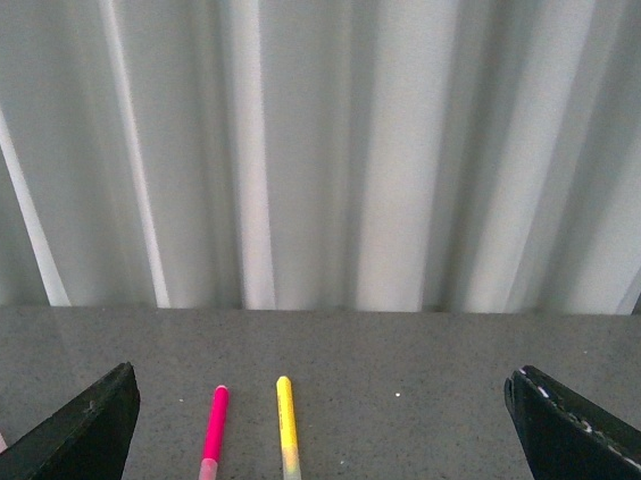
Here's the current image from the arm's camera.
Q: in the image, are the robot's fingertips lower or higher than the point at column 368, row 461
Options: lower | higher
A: higher
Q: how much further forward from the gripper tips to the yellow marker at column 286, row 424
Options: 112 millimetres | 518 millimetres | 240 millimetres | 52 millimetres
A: 240 millimetres
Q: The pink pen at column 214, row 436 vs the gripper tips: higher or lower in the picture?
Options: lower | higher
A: lower
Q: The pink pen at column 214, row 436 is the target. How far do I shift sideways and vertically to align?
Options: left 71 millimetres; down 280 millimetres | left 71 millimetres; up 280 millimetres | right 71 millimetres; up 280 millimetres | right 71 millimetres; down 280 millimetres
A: left 71 millimetres; down 280 millimetres
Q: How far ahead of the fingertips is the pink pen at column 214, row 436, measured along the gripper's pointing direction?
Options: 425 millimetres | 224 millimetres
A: 224 millimetres
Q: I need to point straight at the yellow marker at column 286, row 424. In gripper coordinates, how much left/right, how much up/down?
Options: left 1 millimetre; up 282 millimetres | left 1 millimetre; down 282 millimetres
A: left 1 millimetre; down 282 millimetres
